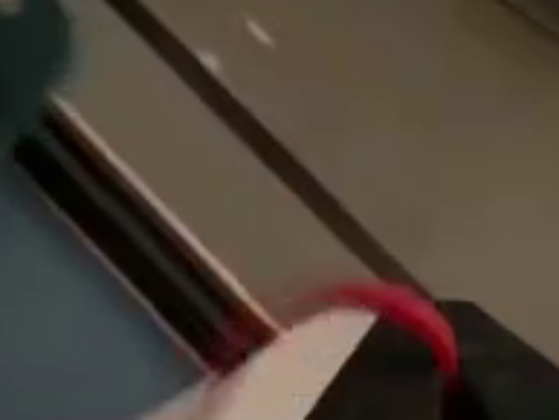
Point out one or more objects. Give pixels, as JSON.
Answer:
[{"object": "red rubber band", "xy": [415, 317]}]

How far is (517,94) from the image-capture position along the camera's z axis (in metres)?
2.261

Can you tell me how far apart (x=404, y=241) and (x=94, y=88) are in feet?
2.049

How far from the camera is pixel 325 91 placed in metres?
1.903

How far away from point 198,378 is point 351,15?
5.915 ft

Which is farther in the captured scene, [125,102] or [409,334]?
[125,102]

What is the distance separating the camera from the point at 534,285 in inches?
74.01

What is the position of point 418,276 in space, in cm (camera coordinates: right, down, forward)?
(25.9, 12.2, 172.9)

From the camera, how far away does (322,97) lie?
6.187ft

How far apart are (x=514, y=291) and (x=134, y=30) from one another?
34.63 inches

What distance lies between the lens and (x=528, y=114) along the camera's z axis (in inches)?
87.86

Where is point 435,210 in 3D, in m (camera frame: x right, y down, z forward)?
(0.313, -0.001, 1.855)

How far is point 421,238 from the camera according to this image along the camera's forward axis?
70.51 inches

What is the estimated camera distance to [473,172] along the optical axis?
1.989 m

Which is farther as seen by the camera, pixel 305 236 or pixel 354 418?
pixel 305 236

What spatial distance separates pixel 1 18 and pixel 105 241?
0.092 m

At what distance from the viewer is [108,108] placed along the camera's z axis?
5.238 ft
